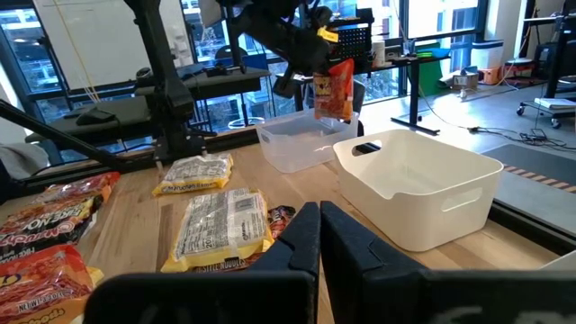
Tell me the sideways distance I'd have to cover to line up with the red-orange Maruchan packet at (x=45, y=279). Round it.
Left by 24 centimeters.
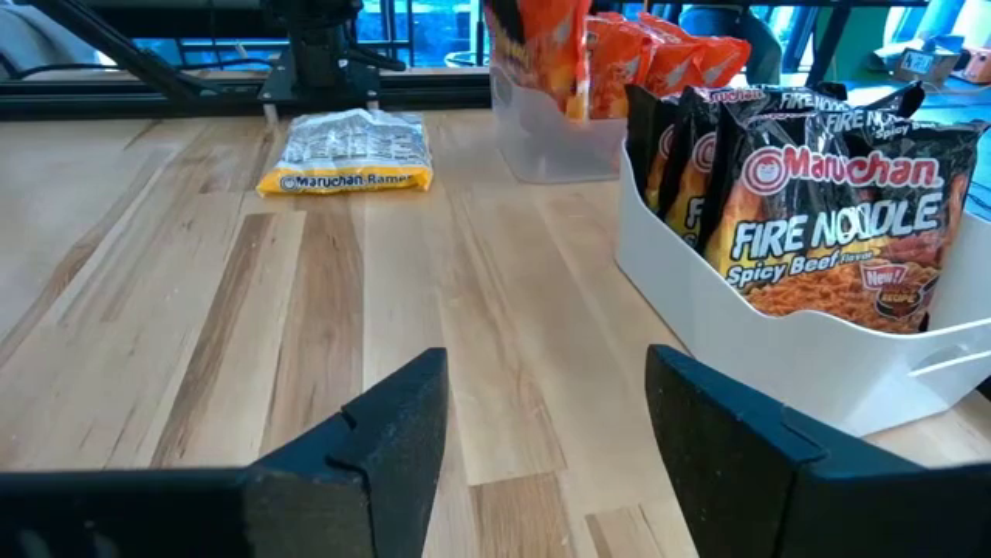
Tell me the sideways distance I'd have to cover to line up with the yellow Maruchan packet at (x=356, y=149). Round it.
Left by 13 centimeters.
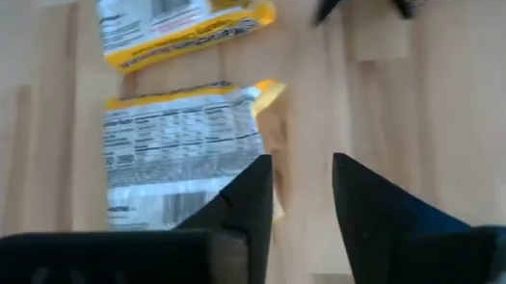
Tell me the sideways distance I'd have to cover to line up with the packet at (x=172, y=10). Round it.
Left by 8 centimeters.
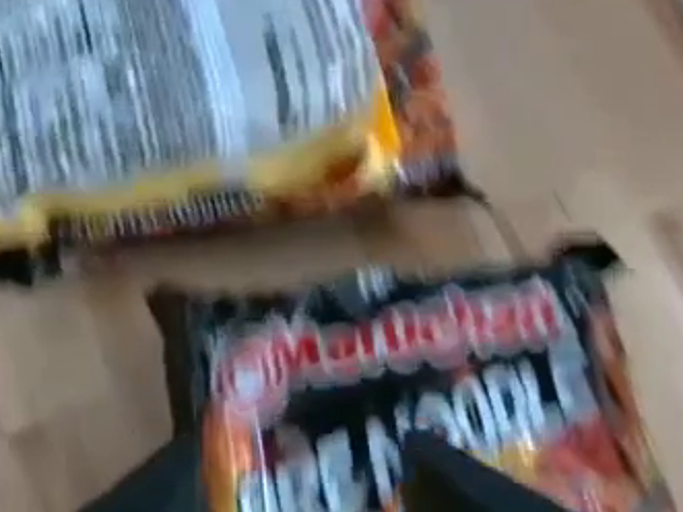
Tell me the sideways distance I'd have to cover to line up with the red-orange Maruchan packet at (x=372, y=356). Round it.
Right by 2 centimeters.
